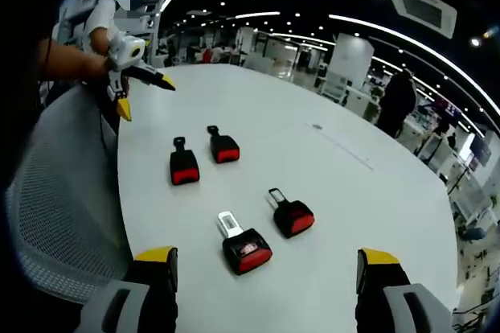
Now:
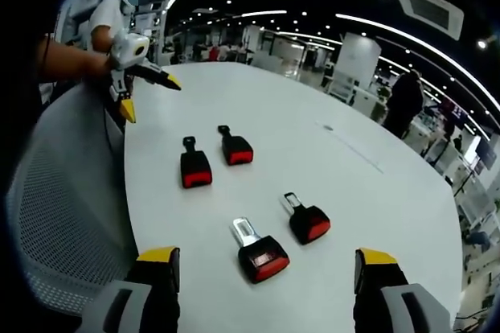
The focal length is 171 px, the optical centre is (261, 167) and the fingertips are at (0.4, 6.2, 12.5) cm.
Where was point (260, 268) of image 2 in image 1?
[242, 259]
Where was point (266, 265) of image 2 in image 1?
[248, 257]
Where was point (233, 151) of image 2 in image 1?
[220, 150]
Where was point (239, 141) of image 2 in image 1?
[226, 140]
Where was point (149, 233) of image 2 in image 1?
[141, 228]
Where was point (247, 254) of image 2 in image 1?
[230, 246]
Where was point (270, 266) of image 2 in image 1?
[252, 258]
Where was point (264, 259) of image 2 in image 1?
[246, 251]
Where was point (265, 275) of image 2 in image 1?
[248, 266]
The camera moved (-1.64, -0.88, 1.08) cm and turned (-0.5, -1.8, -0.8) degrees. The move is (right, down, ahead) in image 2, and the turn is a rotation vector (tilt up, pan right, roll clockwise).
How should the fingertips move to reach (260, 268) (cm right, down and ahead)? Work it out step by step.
Match in image 1: (242, 259)
Lens distortion: too large to triangulate
Depth by eye ≈ 16.8 cm
Right of the camera ≈ -0.1 cm
Down from the camera ≈ 11.3 cm
From the fingertips = (right, down, depth) − fingertips = (-0.1, 11.3, 16.8) − (0.4, 6.2, 12.5) = (-0.5, 5.1, 4.3) cm
Between the fingers? no
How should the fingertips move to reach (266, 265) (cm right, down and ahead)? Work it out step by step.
Match in image 1: (248, 257)
Lens distortion: too large to triangulate
Depth by eye ≈ 17.1 cm
Right of the camera ≈ 0.6 cm
Down from the camera ≈ 11.2 cm
From the fingertips = (right, down, depth) − fingertips = (0.6, 11.2, 17.1) − (0.4, 6.2, 12.5) = (0.2, 5.0, 4.6) cm
Between the fingers? no
